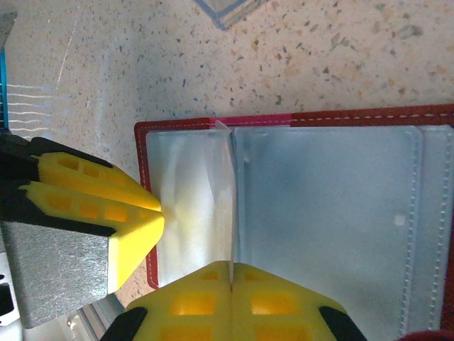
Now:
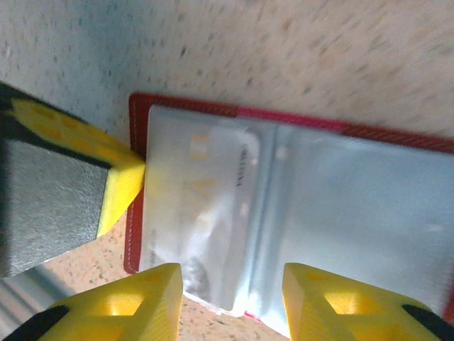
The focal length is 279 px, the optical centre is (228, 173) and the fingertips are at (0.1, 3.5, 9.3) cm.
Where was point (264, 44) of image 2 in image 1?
[241, 64]
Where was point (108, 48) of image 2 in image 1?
[138, 90]
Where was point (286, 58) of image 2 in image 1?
[258, 73]
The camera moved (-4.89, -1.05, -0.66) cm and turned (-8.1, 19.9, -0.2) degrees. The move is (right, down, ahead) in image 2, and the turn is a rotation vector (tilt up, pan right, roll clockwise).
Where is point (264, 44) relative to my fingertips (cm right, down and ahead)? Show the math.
Match in image 1: (241, 64)
Lens distortion: small
With the camera's turn undone = (241, 64) rotated by (8.1, -19.9, 0.2) degrees = (139, 8)
Disparity in x = 139 - 264 = -125 px
Pixels from centre = 139 - 228 = -89 px
Depth = (focal length * move right - pixels from centre * move ahead) / disparity = (279 * (-4.89) - (-89) * (-0.66)) / (-125) = (-1364.31 - 58.74) / (-125) = -1423.05 / (-125) = 11.4 cm
Right of the camera = (x - centre x) * depth / focal length = (264 - 228) * 11.4 / 279 = 1.5 cm
Down from the camera = (y - centre y) * depth / focal length = (44 - 173) * 11.4 / 279 = -5.3 cm
Offset = (right, down, depth) - fingertips = (1.5, -5.3, 11.4) - (0.1, 3.5, 9.3) = (1.4, -8.8, 2.1) cm
Between the fingers? no
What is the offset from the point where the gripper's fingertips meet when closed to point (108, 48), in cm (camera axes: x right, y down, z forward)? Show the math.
Match in image 1: (138, 90)
Lens distortion: small
With the camera's turn undone = (138, 90) rotated by (8.1, -19.9, 0.2) degrees = (1, 20)
Disparity in x = 1 - 108 = -107 px
Pixels from centre = 1 - 228 = -227 px
Depth = (focal length * move right - pixels from centre * move ahead) / disparity = (279 * (-4.89) - (-227) * (-0.66)) / (-107) = (-1364.31 - 149.82) / (-107) = -1514.13 / (-107) = 14.2 cm
Right of the camera = (x - centre x) * depth / focal length = (108 - 228) * 14.2 / 279 = -6.1 cm
Down from the camera = (y - centre y) * depth / focal length = (48 - 173) * 14.2 / 279 = -6.4 cm
Offset = (right, down, depth) - fingertips = (-6.1, -6.4, 14.2) - (0.1, 3.5, 9.3) = (-6.2, -9.9, 4.9) cm
Between the fingers? no
